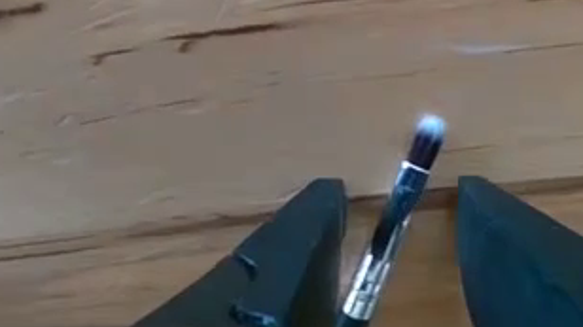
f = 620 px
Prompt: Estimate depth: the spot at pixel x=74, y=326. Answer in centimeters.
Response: 11.0 cm

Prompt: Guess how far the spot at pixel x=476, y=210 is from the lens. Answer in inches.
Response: 3.5 in

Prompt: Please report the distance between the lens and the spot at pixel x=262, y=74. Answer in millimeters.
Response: 92 mm

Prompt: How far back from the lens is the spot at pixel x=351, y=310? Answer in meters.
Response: 0.108 m

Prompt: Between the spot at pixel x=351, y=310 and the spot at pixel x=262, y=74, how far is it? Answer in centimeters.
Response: 4.5 cm

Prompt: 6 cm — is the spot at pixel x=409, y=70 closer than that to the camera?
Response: no

